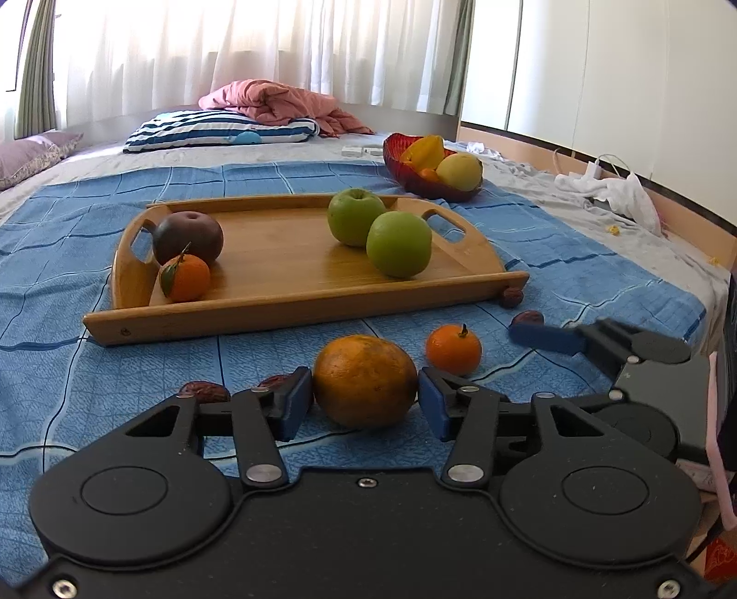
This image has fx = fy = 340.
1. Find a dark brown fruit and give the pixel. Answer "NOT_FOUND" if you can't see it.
column 188, row 237
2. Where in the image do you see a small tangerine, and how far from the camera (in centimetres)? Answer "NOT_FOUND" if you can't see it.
column 185, row 278, 23 centimeters
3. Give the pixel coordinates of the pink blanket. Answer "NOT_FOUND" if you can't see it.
column 277, row 102
